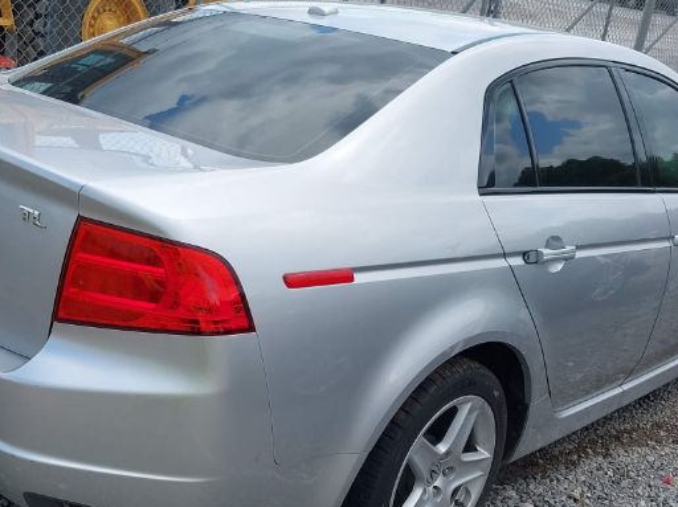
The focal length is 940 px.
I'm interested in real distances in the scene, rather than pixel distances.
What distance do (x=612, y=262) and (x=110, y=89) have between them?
1.72 m

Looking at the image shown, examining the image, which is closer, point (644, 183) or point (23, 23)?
point (644, 183)

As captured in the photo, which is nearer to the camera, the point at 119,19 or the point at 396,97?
the point at 396,97

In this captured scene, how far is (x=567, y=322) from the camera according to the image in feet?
9.80

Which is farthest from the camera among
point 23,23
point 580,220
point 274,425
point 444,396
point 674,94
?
point 23,23

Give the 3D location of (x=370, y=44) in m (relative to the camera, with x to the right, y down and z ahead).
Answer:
(0.10, -0.66, 3.03)

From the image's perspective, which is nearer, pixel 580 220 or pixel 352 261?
pixel 352 261

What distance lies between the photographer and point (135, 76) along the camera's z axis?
3.00 meters

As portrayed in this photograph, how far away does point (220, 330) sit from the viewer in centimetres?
203

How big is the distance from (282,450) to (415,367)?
43 cm

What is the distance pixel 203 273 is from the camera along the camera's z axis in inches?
79.8

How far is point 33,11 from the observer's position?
688 centimetres

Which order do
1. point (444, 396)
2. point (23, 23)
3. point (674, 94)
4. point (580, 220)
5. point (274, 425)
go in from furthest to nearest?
1. point (23, 23)
2. point (674, 94)
3. point (580, 220)
4. point (444, 396)
5. point (274, 425)

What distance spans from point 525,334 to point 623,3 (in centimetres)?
999

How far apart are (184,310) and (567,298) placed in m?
1.40

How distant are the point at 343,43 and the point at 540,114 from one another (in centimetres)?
68

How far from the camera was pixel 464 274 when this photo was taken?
8.41ft

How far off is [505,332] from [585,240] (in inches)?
20.3

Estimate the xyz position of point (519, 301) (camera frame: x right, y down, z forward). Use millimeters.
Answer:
(526, 140, 2760)

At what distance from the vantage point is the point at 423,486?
265cm

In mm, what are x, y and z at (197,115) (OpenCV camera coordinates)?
(-410, -399, 2736)

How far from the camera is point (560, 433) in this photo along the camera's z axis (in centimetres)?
327

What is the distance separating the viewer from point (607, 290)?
314 cm
